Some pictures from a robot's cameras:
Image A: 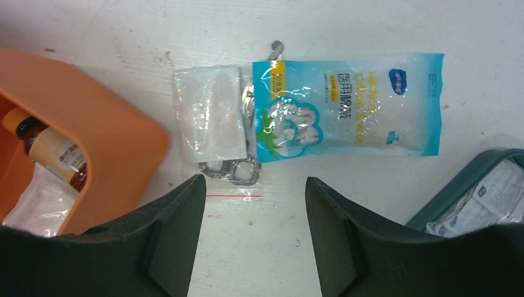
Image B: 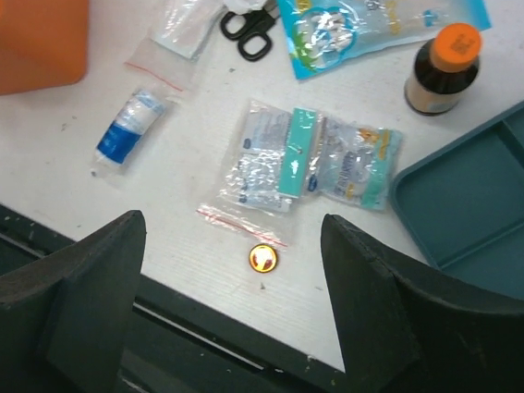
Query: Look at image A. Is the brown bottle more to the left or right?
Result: left
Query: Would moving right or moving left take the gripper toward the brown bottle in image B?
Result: right
